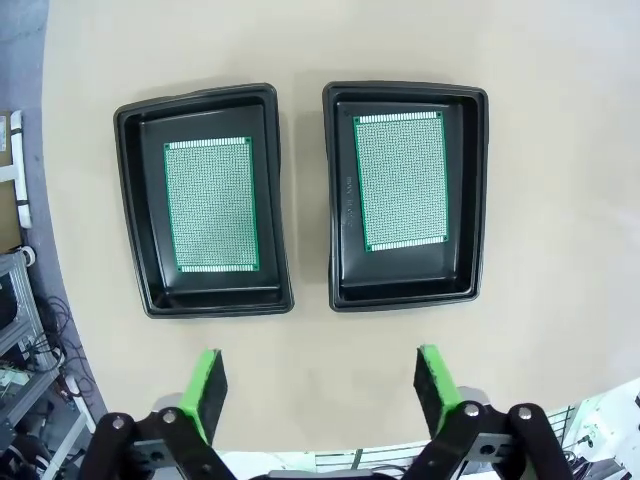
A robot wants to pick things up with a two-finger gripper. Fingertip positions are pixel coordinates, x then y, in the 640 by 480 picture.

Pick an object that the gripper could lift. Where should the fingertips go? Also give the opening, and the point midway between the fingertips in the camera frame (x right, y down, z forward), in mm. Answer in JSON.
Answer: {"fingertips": [[309, 192], [356, 207]], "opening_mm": 43, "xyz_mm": [11, -38, 306]}

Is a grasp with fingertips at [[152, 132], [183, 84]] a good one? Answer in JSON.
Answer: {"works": false, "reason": "off_balance"}

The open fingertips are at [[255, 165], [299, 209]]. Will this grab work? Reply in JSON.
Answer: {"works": false, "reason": "off_balance"}

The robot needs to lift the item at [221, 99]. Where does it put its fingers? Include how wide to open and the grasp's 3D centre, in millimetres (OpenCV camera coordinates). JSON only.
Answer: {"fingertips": [[116, 216], [174, 217]], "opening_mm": 61, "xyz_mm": [-160, -24, 300]}

